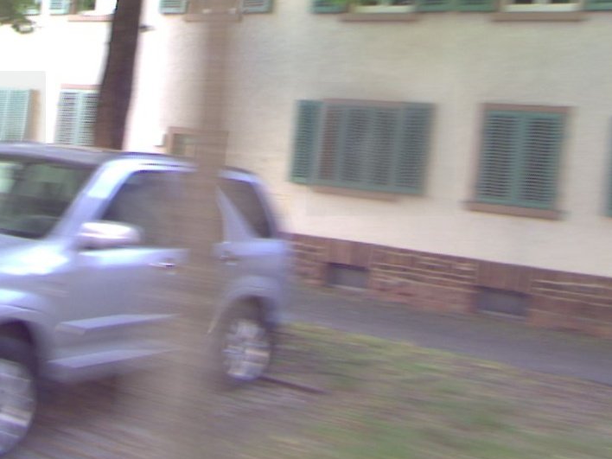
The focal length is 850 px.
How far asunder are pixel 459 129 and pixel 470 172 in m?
0.67

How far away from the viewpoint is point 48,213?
15.5 feet

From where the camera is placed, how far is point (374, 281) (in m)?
13.8

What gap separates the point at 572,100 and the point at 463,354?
5141 millimetres

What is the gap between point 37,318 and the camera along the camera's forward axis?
4.25m

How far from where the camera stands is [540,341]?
1107 centimetres

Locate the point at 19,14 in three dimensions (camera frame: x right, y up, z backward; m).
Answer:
(-4.19, 3.03, -12.16)

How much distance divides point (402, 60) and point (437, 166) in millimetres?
1762

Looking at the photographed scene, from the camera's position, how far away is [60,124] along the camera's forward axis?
16804 mm

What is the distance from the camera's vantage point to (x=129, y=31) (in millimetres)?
9997

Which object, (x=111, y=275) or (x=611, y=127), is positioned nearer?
(x=111, y=275)

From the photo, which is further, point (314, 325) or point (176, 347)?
point (314, 325)

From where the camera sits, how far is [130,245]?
186 inches

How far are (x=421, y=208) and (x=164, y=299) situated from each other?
8648mm

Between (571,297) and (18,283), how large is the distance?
976cm

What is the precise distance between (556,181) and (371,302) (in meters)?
3.18

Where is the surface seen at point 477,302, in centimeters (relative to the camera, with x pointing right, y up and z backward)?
(257, -105, -1318)

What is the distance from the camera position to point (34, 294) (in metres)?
4.29

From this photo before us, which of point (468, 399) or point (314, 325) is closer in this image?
point (468, 399)

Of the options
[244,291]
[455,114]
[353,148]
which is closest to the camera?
[244,291]

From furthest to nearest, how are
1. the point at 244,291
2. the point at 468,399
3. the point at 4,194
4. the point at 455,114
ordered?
the point at 455,114, the point at 468,399, the point at 4,194, the point at 244,291

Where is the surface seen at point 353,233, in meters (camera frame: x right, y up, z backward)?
(0.75, -0.07, -14.03)

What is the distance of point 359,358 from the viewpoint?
7.73m
